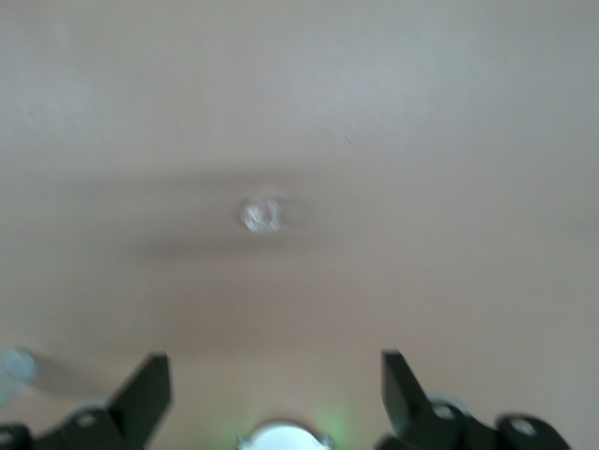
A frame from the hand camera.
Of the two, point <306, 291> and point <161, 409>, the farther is point <306, 291>.
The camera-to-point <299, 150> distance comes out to 578 millimeters.
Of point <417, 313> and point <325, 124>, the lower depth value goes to point <325, 124>.
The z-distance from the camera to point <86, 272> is 640 millimeters.
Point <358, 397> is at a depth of 709 millimeters.
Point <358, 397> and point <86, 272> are 562 millimeters apart.
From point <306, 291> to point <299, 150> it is 245 millimeters.
